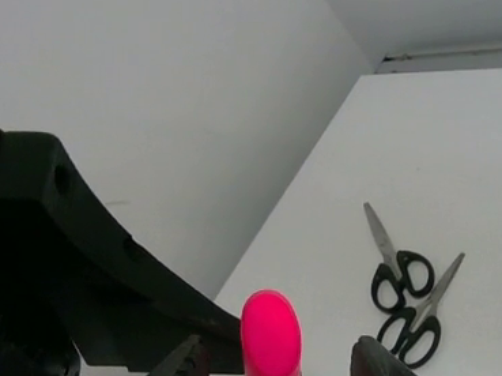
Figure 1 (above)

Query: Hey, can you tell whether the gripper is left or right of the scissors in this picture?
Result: left
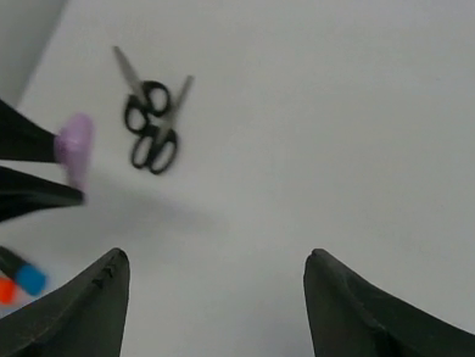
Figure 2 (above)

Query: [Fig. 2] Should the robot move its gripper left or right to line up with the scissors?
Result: left
